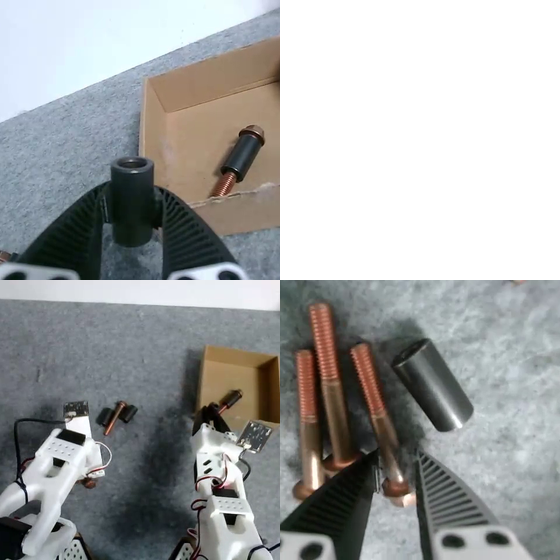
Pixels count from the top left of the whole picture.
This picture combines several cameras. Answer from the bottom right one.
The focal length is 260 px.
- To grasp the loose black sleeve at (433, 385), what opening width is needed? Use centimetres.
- 1.7 centimetres, roughly.
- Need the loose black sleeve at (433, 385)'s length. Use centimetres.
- I'd say 3.9 centimetres.
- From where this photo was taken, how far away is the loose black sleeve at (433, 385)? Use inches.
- The depth is 3.9 inches.
